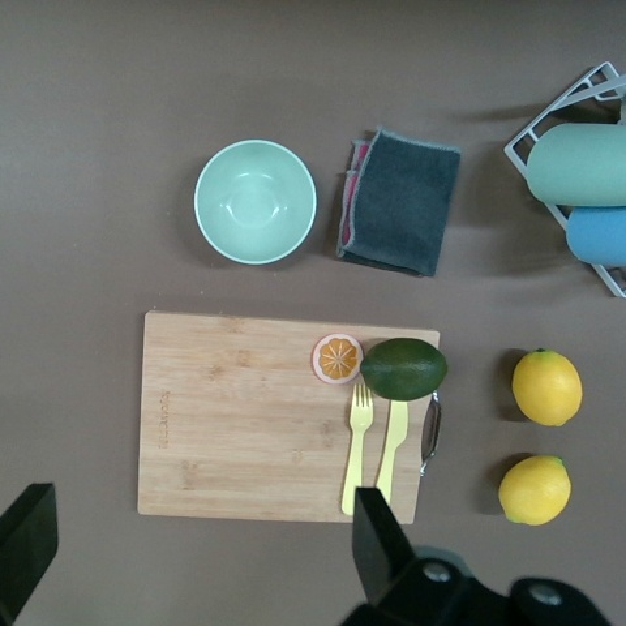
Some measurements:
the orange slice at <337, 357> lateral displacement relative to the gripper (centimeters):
11.9 to the right
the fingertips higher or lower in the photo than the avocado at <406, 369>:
lower
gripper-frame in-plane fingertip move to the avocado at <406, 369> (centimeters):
17.8 to the right, 3.5 down
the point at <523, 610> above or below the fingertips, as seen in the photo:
below
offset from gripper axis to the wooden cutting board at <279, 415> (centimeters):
5.6 to the right, 10.1 down
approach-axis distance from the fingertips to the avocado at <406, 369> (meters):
0.341
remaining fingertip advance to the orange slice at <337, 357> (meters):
0.397
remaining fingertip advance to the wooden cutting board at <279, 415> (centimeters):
40.1
